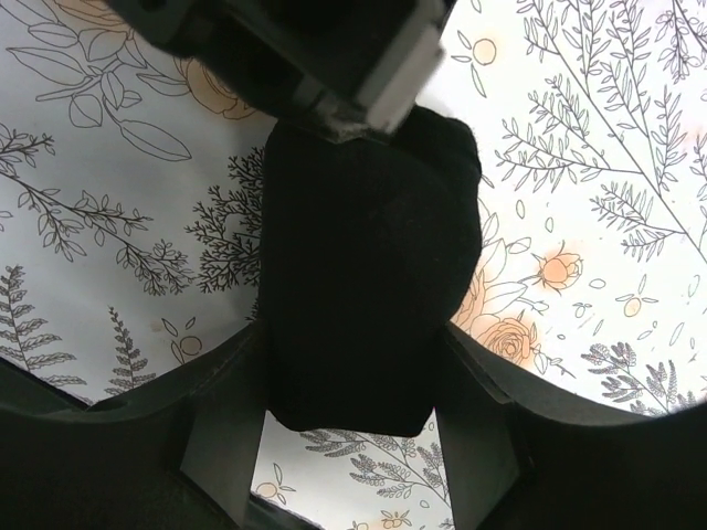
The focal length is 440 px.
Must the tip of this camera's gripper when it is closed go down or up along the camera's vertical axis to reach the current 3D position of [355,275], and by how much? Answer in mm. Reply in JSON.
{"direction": "up", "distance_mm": 18}

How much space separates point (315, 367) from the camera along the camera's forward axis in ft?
0.444

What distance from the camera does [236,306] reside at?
0.149 meters

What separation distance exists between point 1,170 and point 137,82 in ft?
0.148

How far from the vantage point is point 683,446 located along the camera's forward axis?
0.125ft

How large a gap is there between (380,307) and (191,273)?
63mm

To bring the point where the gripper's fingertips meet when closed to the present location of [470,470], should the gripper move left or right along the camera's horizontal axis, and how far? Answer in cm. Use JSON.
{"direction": "right", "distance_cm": 2.7}

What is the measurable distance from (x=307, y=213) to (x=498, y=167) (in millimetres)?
78

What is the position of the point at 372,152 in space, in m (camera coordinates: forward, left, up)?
(0.115, -0.005, 0.031)

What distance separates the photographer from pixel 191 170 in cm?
13.1

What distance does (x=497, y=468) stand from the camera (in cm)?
7.6

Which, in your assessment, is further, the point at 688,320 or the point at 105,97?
the point at 688,320

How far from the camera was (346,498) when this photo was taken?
18.9 cm

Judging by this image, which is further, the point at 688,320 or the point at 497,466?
the point at 688,320

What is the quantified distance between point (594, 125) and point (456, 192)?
0.078 metres

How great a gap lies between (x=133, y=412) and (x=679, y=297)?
228mm

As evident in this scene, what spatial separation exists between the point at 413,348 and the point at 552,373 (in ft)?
0.317

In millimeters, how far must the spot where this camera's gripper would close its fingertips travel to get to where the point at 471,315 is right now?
54

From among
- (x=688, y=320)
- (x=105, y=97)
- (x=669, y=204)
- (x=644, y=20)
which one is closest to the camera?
(x=105, y=97)

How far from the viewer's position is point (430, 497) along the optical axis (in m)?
0.201

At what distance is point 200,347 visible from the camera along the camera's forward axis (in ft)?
0.493

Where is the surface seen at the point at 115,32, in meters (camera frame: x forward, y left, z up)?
(0.116, 0.064, 0.064)

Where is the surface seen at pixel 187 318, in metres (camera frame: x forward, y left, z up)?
(0.146, 0.056, -0.016)

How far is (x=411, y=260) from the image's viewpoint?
4.86 inches

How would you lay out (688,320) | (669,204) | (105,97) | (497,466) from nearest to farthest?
(497,466) < (105,97) < (669,204) < (688,320)

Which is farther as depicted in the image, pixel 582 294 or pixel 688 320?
pixel 688 320

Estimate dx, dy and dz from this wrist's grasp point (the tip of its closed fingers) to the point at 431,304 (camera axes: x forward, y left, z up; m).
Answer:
(-0.021, -0.024, 0.009)
